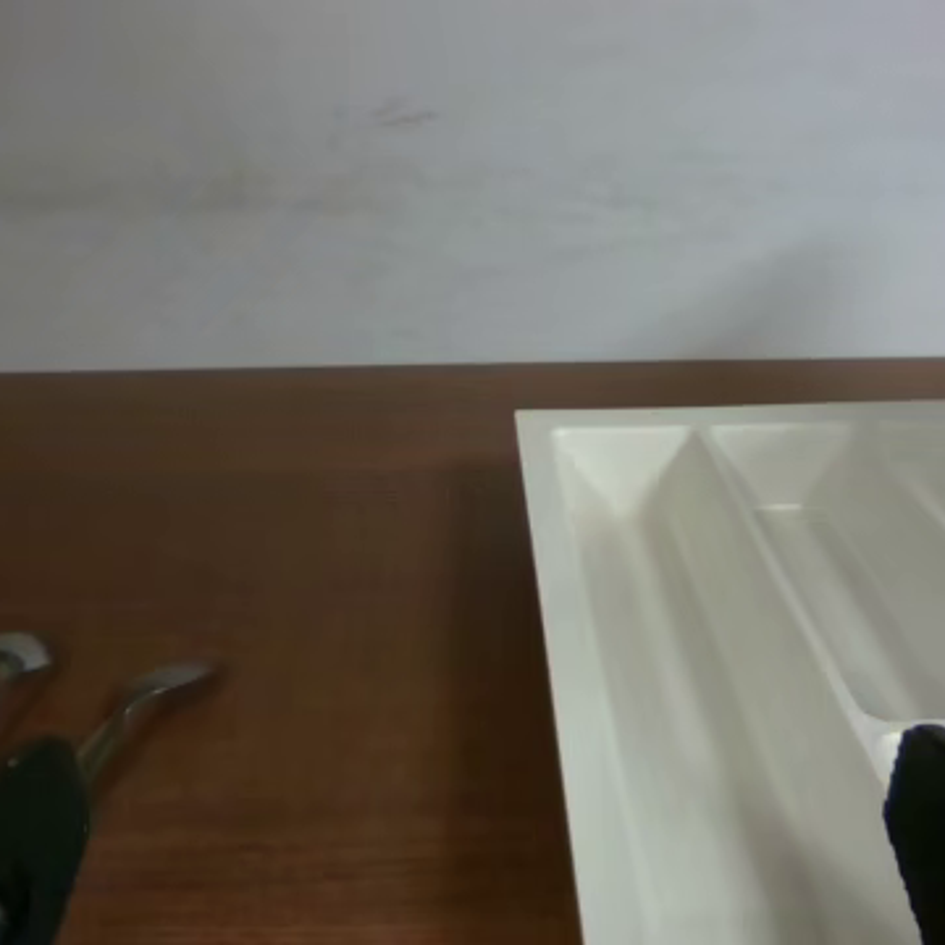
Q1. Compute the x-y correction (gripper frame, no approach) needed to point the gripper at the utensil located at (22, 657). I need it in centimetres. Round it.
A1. left by 19 cm / down by 15 cm

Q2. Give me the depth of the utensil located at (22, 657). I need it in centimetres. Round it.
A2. 35 cm

